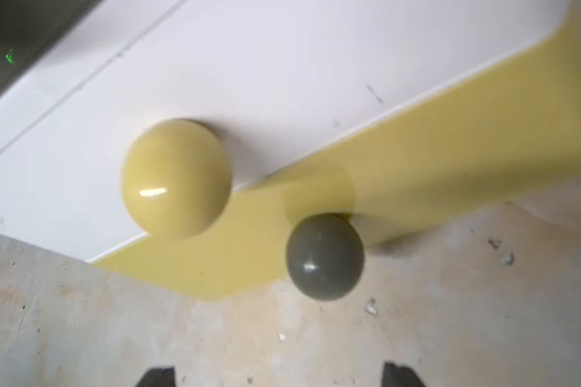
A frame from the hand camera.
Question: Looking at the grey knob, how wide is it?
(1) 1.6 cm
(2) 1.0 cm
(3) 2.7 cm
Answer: (3) 2.7 cm

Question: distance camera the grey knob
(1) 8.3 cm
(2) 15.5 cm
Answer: (2) 15.5 cm

